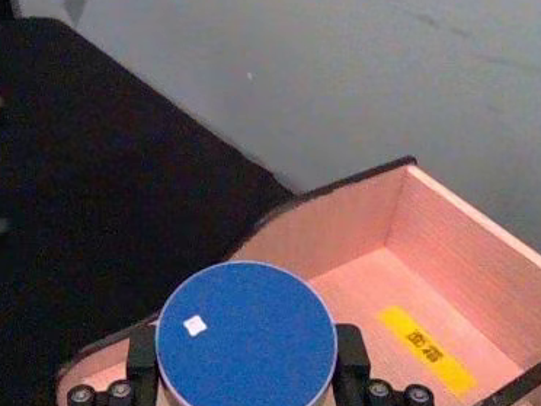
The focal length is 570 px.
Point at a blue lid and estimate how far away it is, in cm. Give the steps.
Position in the image: (246, 333)
Opposite edges: (156, 344), (336, 344)
Span in the image = 336 - 156 = 180 px
Physical span: about 4.6 cm
Distance = focal length * physical span / span in the image = 570 * 4.6 / 180 = 14.6 cm
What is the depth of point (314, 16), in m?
0.398
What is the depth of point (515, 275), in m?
0.241
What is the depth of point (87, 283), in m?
0.395
